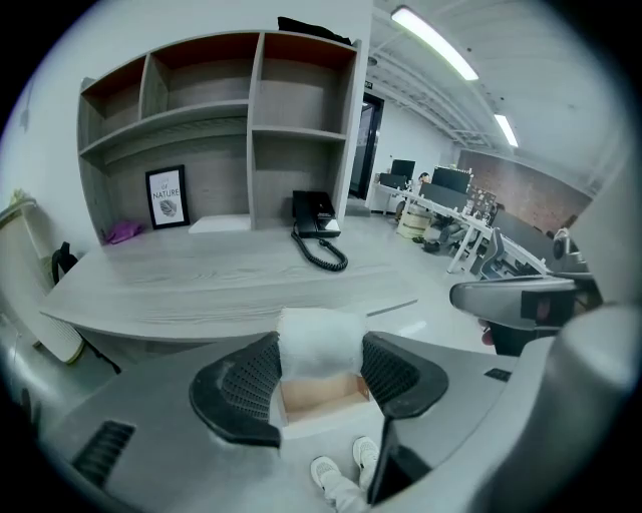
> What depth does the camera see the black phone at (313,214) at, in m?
0.428
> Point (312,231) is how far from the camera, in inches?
15.3
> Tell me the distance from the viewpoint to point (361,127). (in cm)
277.8
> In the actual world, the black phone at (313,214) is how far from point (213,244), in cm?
28.1
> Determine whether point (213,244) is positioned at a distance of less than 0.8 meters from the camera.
yes
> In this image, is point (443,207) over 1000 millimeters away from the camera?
yes
